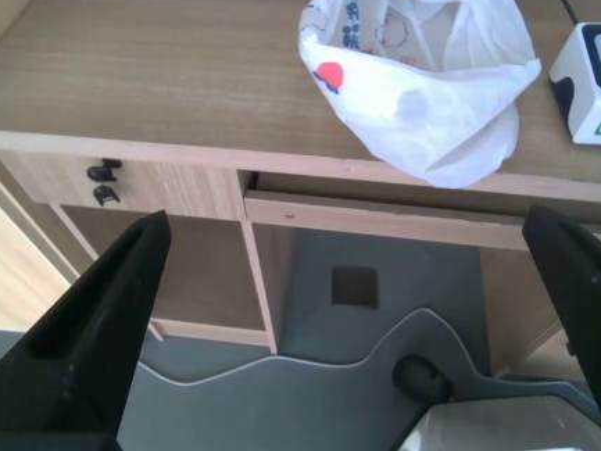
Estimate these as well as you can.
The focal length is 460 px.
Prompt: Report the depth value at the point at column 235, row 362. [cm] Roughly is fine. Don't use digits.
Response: one hundred three centimetres

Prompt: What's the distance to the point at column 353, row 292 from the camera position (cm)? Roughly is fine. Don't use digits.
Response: one hundred twelve centimetres

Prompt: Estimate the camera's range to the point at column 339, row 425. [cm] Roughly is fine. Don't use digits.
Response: ninety-five centimetres

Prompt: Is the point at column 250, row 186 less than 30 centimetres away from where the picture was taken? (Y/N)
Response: N

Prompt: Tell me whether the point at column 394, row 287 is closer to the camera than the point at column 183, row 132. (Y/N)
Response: N

